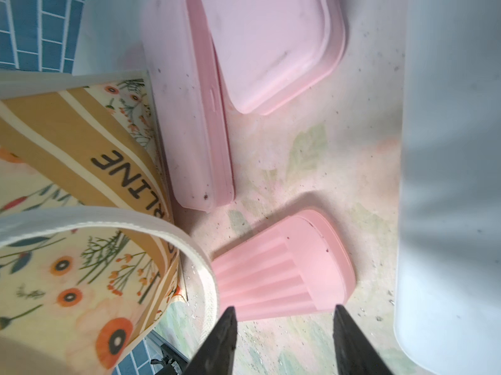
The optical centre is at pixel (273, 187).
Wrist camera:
(1) What are the components, in cm, of the vector that starts at the fingertips and ends at the bag handle? Use camera axes x right, y down, z forward.
Solution: (-10.5, -3.3, 4.6)
